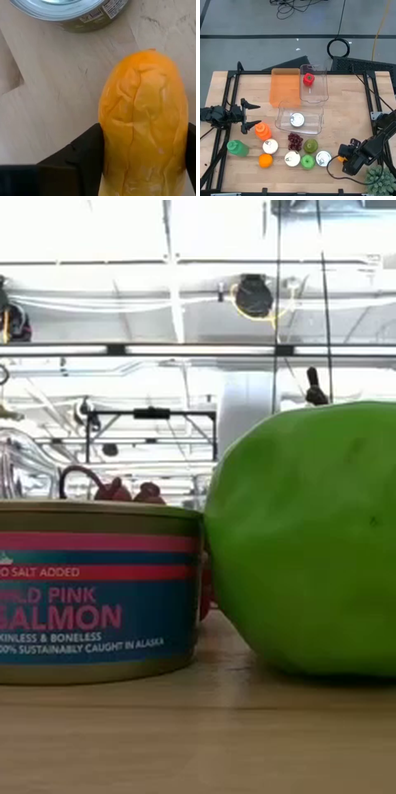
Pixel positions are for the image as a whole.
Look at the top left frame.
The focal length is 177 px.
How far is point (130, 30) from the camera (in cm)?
12.2
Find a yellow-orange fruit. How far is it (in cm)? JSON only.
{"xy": [143, 114], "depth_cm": 8.1}
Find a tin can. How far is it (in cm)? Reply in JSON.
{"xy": [72, 8], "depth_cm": 9.6}
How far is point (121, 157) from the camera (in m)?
0.085
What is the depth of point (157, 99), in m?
0.081
